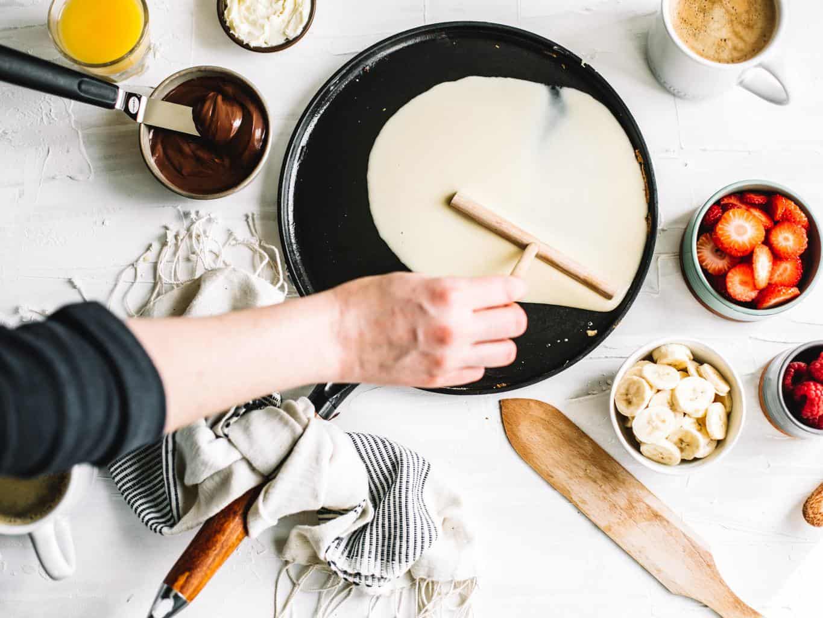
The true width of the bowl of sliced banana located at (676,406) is 4.1 in.
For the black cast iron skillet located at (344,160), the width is 12.0 in.
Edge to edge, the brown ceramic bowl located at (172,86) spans 4.1 in.
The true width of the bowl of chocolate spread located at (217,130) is 4.1 in.
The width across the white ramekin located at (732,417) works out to 4.1 in.
